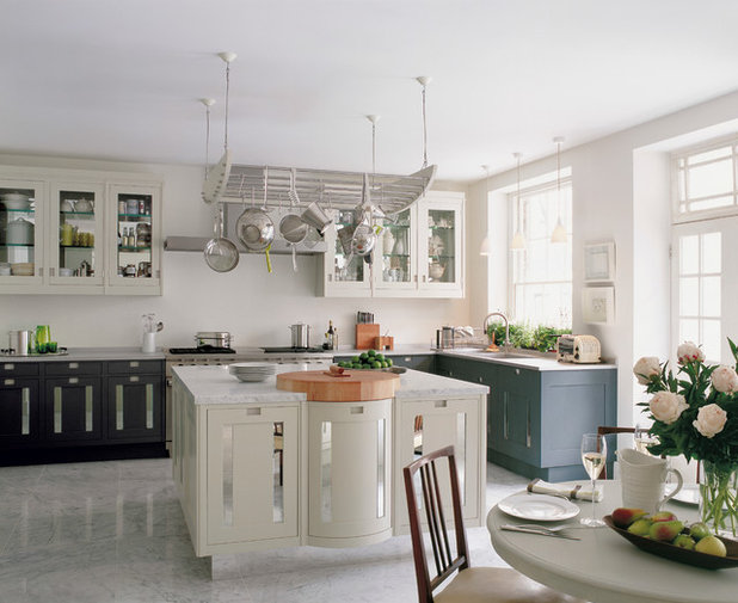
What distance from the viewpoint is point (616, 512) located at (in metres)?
1.76

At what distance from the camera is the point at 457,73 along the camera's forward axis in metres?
3.94

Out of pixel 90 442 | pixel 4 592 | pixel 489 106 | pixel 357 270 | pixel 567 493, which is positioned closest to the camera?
pixel 567 493

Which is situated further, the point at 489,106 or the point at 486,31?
the point at 489,106

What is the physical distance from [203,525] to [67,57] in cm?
263

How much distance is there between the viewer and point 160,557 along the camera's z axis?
143 inches

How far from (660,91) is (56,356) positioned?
501 cm

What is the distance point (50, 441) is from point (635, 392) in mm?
4699

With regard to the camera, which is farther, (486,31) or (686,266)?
(686,266)

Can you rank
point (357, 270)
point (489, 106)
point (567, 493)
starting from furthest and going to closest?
point (357, 270) > point (489, 106) > point (567, 493)

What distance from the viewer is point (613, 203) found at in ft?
17.3

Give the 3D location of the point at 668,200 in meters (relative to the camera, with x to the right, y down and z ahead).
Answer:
(2.25, -0.76, 5.09)

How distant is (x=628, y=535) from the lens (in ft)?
5.51

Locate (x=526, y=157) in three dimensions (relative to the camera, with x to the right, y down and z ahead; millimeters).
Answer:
(1407, -1295, 6059)

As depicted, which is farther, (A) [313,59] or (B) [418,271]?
(B) [418,271]

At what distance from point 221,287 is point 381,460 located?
363 cm

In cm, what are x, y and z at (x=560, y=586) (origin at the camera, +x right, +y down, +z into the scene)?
(45, 68, 160)

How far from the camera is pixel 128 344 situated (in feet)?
21.0

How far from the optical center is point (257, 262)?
675 cm

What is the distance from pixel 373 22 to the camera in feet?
10.6

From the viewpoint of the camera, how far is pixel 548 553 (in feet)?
5.58

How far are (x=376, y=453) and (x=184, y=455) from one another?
1204mm

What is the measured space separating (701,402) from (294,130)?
160 inches
